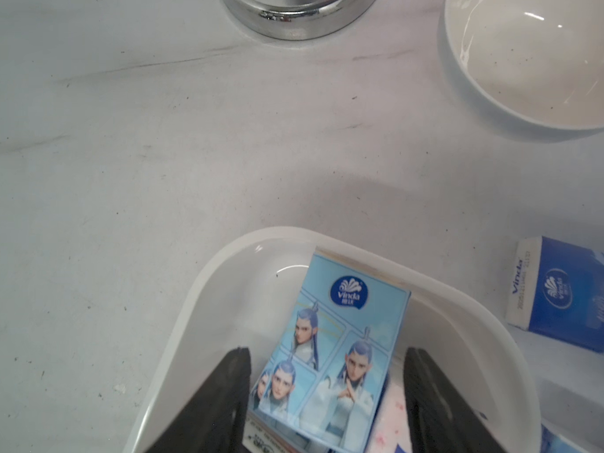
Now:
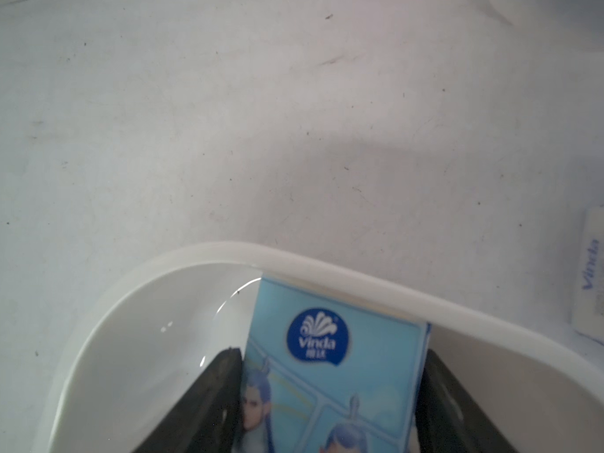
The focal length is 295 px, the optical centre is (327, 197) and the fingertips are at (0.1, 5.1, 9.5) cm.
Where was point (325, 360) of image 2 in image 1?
[353, 306]
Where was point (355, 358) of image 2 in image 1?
[370, 306]
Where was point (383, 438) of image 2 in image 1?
[380, 350]
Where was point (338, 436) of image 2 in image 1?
[356, 348]
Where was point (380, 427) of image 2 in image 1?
[379, 344]
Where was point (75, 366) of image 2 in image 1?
[194, 303]
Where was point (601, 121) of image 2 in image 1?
[529, 183]
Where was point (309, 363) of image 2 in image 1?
[343, 306]
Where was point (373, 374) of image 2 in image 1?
[379, 315]
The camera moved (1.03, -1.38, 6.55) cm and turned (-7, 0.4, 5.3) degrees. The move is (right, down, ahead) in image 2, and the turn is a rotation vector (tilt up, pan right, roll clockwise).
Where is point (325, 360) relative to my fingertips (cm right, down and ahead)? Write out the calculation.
Same point in image 1: (353, 306)
Lens distortion: small
With the camera's turn undone = (353, 306) rotated by (7, -0.4, -5.3) degrees = (358, 264)
Shift in y = 264 - 360 = -96 px
Pixels from centre = 264 - 197 = 67 px
Depth = (focal length * move down - pixels from centre * move ahead) / shift = (295 * (-1.38) - 67 * 6.55) / (-96) = (-407.1 - 438.85) / (-96) = -845.95 / (-96) = 8.8 cm
Right of the camera: about -0.1 cm
Down from the camera: about 4.5 cm
From the fingertips = (right, down, depth) - fingertips = (-0.1, 4.5, 8.8) - (0.1, 5.1, 9.5) = (-0.2, -0.6, -0.7) cm
Between the fingers? yes
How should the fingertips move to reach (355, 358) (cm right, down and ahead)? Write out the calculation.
Same point in image 1: (370, 306)
Lens distortion: small
With the camera's turn undone = (370, 306) rotated by (7, -0.4, -5.3) degrees = (374, 262)
Shift in y = 262 - 358 = -96 px
Pixels from centre = 262 - 197 = 65 px
Depth = (focal length * move down - pixels from centre * move ahead) / shift = (295 * (-1.38) - 65 * 6.55) / (-96) = (-407.1 - 425.75) / (-96) = -832.85 / (-96) = 8.7 cm
Right of the camera: about 0.8 cm
Down from the camera: about 4.4 cm
From the fingertips = (right, down, depth) - fingertips = (0.8, 4.4, 8.7) - (0.1, 5.1, 9.5) = (0.7, -0.7, -0.8) cm
Between the fingers? yes
